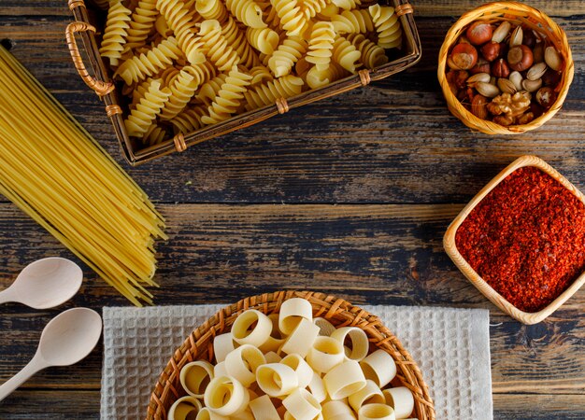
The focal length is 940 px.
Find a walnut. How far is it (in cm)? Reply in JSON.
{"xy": [509, 104], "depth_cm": 64.8}
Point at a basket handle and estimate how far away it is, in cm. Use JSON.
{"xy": [79, 62], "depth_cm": 59.4}
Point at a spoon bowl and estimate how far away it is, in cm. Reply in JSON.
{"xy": [70, 336], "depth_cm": 66.7}
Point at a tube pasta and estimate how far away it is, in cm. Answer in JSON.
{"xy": [225, 396], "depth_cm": 59.8}
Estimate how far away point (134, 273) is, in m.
0.683
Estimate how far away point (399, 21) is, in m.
0.639
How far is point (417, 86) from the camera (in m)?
0.682
